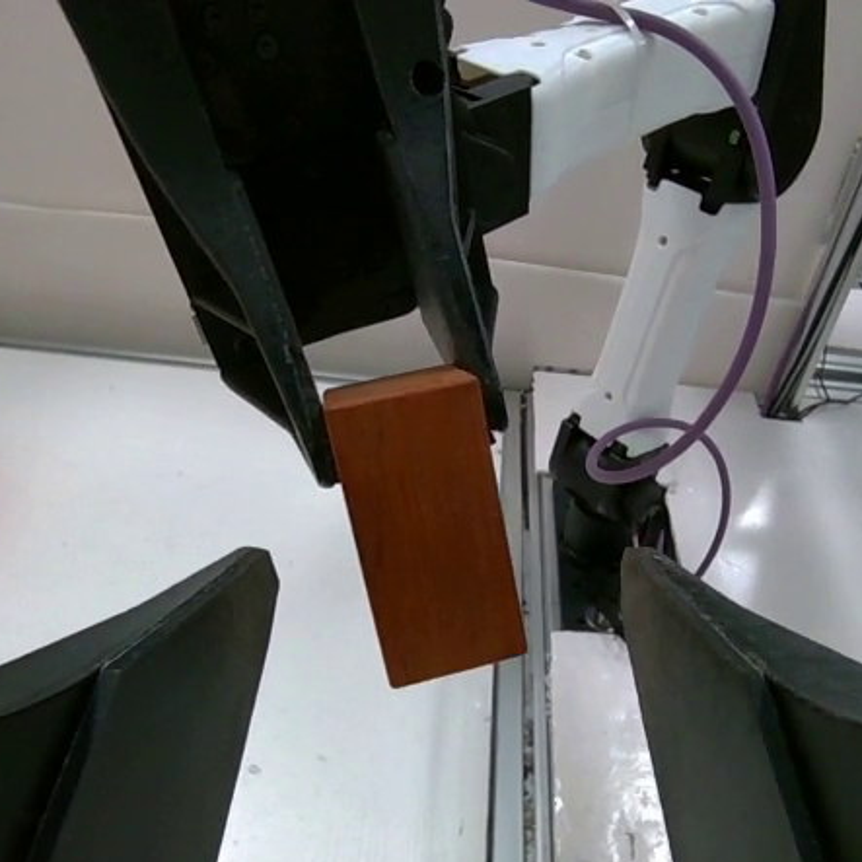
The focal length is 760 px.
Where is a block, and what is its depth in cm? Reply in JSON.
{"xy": [409, 432], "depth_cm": 14.4}
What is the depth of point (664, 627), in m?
0.113
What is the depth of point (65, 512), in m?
0.674
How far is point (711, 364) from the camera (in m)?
0.904
